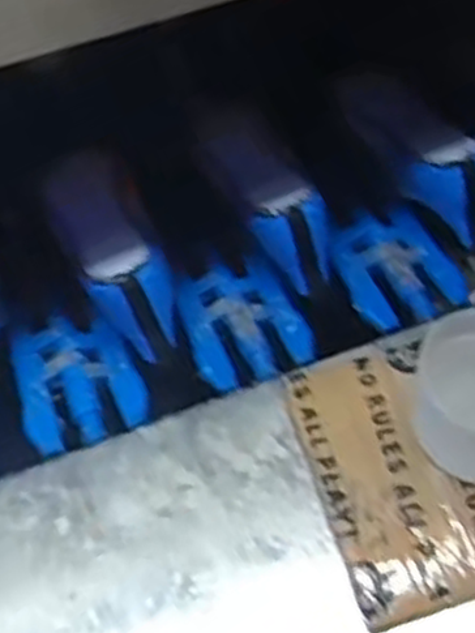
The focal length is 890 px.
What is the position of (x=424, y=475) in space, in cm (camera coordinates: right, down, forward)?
(12.4, 10.3, 61.5)

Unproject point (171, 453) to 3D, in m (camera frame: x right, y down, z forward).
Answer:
(-0.047, 0.096, 0.650)

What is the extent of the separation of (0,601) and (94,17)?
1.925ft

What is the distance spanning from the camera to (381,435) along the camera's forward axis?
2.091 ft

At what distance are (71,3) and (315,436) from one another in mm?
542

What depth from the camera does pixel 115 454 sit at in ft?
2.131

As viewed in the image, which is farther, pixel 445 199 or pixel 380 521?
pixel 445 199

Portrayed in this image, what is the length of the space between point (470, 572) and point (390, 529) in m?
0.053

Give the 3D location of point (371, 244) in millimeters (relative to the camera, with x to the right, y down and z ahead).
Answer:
(118, -64, 789)

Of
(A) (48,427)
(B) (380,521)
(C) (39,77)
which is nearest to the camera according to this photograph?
(B) (380,521)

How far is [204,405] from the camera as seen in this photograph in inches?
26.23

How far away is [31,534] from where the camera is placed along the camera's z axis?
0.619m

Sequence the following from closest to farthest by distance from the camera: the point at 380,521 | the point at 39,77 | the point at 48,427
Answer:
1. the point at 380,521
2. the point at 48,427
3. the point at 39,77

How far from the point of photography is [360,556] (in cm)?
59.6

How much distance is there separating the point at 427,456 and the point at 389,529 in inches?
2.20

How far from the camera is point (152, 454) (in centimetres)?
64.9

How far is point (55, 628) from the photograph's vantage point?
58.3cm

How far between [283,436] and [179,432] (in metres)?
0.075

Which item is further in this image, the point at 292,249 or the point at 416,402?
the point at 292,249

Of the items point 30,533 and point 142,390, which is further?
point 142,390

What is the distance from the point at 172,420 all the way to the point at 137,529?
0.082 m

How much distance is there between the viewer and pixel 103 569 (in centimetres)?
60.1

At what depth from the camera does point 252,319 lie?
74.3 centimetres
